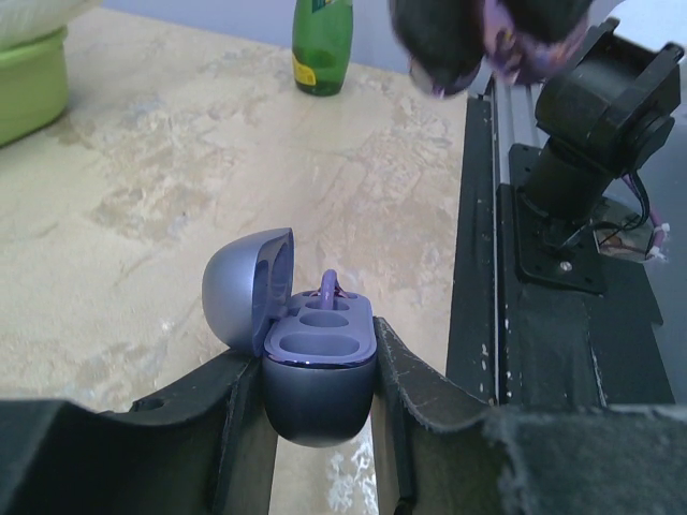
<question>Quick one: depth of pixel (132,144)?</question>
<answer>About 397 mm.</answer>
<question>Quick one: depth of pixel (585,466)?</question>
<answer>About 32 mm.</answer>
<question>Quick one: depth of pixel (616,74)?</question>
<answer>About 282 mm.</answer>
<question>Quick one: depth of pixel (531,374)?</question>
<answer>About 280 mm.</answer>
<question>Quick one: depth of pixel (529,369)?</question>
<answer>About 282 mm.</answer>
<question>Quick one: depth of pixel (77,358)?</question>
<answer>About 252 mm.</answer>
